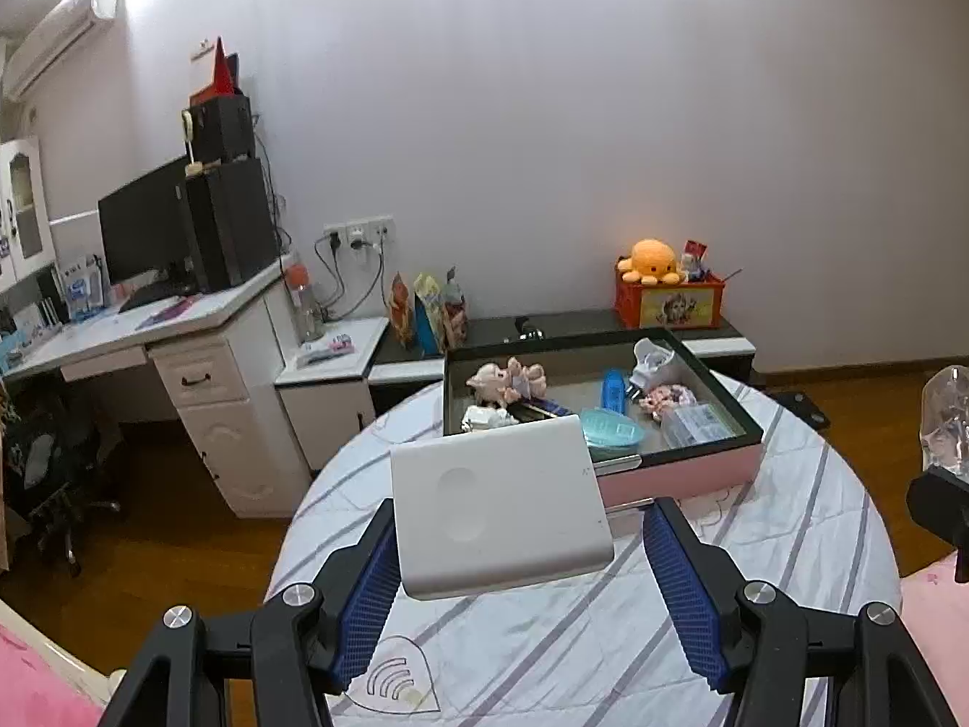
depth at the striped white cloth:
22 cm
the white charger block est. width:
5 cm
